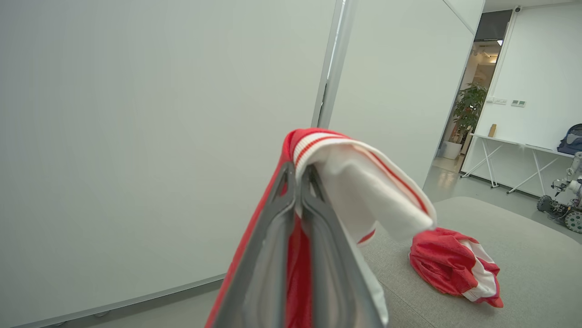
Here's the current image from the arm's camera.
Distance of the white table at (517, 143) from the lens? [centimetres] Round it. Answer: Around 300 cm
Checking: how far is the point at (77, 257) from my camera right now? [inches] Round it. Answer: Around 18 in
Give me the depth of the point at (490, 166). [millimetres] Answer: Around 3357 mm
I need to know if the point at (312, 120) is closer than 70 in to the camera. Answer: Yes
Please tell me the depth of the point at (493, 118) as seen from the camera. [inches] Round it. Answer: Around 131 in
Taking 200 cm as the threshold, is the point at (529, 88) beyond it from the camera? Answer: Yes
